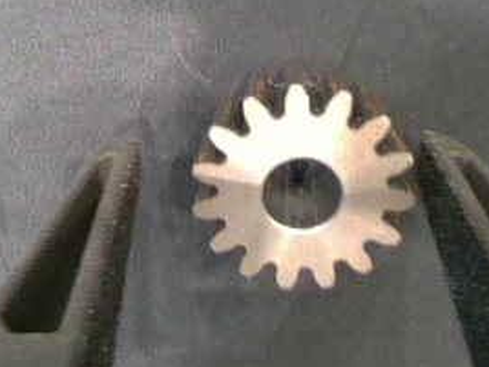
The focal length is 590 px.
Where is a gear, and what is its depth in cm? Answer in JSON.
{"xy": [301, 201], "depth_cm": 12.4}
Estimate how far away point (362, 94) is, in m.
0.118
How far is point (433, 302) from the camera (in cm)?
14.6
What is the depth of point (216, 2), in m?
0.123
